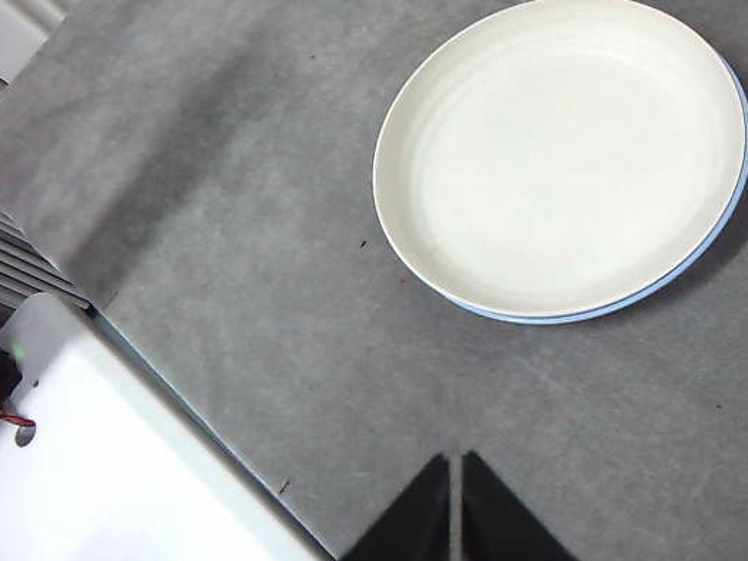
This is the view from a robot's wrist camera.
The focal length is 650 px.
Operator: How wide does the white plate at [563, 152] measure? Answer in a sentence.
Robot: For the white plate at [563, 152], the width is 19.6 centimetres.
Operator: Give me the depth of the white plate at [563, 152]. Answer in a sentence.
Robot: The range from the camera to the white plate at [563, 152] is 38.4 centimetres.
